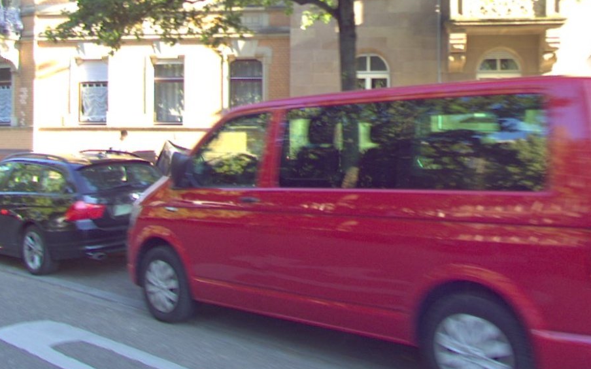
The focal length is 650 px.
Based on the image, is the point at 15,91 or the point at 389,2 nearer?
the point at 389,2

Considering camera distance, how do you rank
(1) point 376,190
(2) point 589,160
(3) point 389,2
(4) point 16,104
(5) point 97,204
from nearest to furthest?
(2) point 589,160 < (1) point 376,190 < (5) point 97,204 < (3) point 389,2 < (4) point 16,104

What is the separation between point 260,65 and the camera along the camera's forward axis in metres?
20.7

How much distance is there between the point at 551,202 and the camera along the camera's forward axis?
347cm

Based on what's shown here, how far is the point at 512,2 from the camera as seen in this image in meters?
17.7

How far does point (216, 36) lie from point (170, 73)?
502cm

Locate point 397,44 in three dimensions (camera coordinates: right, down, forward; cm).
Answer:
(309, -408, 1915)

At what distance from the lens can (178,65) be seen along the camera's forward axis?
20736mm

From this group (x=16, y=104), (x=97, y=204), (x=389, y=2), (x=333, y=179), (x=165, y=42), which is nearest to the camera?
(x=333, y=179)

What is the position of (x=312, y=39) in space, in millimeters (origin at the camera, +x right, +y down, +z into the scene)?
(533, -4274, 19548)

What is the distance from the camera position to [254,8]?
16.6 meters

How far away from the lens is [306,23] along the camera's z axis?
1725cm

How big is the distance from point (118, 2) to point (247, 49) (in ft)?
25.1

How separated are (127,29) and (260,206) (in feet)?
39.8

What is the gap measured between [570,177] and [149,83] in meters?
18.7

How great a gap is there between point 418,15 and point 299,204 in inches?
615

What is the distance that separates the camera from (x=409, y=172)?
4108mm

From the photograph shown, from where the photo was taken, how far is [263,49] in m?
20.1

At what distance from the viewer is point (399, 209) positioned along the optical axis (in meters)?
4.09

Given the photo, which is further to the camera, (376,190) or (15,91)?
(15,91)

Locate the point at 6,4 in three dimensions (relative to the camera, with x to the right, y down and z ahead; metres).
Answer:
(-9.86, -6.00, 22.16)

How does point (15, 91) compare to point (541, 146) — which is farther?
point (15, 91)

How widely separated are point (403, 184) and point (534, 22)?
15.3 meters
